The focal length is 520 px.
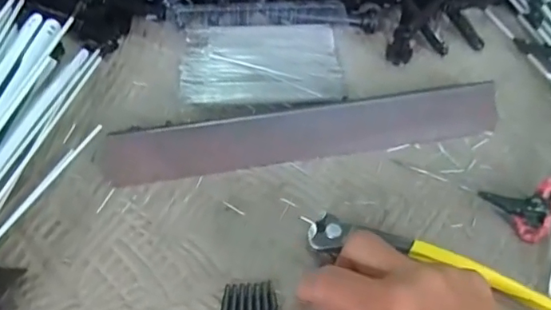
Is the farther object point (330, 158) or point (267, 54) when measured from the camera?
point (267, 54)

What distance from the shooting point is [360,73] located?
1.400ft

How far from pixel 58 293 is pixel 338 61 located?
27.0 cm

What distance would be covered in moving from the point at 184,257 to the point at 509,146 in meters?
0.253

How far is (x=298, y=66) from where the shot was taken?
16.89 inches

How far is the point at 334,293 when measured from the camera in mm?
269

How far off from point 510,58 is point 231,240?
0.965 feet

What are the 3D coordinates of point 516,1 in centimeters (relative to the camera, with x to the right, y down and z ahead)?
(21.3, -13.5, 48.1)

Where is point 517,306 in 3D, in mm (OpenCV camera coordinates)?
(145, 91, 319)

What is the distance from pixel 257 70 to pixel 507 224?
0.707ft

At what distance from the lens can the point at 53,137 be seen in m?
0.376

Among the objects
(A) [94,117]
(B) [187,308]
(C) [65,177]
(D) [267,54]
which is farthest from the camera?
(D) [267,54]

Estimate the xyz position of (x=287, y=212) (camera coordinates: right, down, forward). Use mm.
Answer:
(8, 39, 351)

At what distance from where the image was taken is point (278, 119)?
0.373 metres

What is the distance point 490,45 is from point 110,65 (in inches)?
12.90

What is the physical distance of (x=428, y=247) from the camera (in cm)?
32.8

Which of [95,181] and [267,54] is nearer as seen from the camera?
[95,181]

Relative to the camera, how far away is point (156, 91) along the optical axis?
41.2cm

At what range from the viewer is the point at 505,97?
43.2cm

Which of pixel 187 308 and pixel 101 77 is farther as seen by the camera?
pixel 101 77

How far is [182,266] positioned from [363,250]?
0.114 metres

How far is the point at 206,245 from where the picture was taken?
33.3 centimetres

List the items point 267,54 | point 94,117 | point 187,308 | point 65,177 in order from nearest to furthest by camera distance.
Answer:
point 187,308 → point 65,177 → point 94,117 → point 267,54
